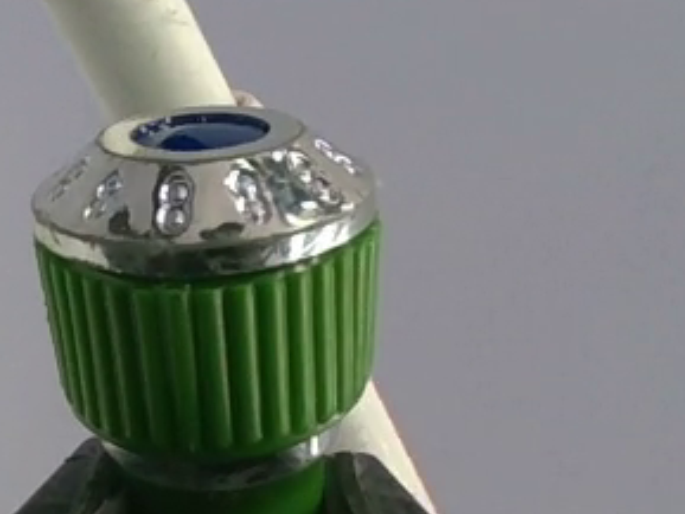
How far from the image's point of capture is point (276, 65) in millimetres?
628

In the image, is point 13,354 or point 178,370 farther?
point 13,354

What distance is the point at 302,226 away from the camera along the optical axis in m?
0.102

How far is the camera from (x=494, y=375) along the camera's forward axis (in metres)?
0.639

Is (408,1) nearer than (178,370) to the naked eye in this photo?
No

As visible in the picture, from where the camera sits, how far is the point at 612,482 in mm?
644

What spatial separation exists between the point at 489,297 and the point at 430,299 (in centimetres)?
3.6

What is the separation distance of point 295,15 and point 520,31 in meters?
0.132

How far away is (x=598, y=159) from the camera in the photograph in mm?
622

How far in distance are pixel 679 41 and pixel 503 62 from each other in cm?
9.8

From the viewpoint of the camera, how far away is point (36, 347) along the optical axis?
0.647 m

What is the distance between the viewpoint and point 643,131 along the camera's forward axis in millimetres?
619

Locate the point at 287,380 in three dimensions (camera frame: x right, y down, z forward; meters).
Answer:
(-0.006, 0.013, 0.104)

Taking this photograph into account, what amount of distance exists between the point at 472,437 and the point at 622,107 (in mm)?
215

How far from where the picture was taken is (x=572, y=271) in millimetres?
630

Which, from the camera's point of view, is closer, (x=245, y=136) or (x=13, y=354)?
(x=245, y=136)

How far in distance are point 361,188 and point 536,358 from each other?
545 mm

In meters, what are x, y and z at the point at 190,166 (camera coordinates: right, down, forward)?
(-0.016, -0.009, 0.104)

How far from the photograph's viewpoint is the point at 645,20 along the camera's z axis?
2.008ft

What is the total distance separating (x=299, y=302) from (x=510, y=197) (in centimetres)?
53.7

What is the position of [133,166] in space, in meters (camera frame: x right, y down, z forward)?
(-0.022, -0.009, 0.105)
